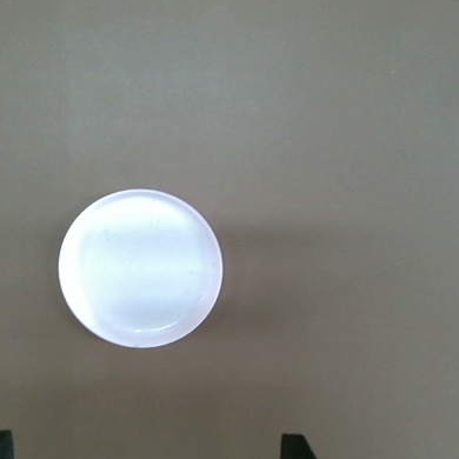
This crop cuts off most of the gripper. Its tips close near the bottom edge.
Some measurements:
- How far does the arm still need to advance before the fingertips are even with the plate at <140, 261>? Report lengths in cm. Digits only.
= 37.4
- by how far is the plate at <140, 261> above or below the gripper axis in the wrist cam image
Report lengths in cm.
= 3.6 up
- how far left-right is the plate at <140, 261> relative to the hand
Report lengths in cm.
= 3.4 left
